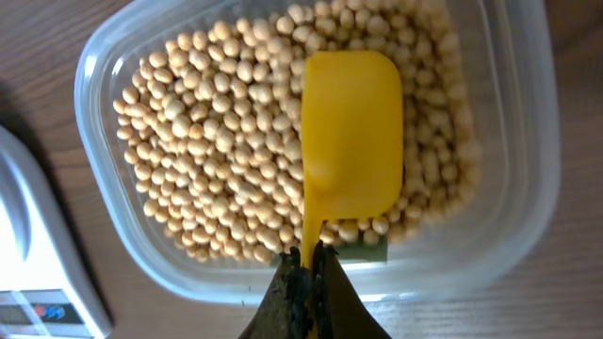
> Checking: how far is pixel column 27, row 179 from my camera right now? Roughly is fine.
About 9 inches.
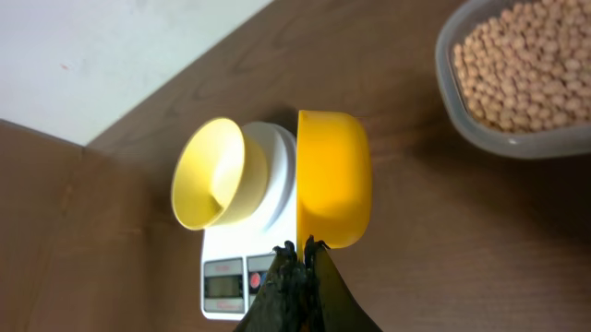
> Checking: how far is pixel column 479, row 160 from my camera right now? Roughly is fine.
About 9 inches.
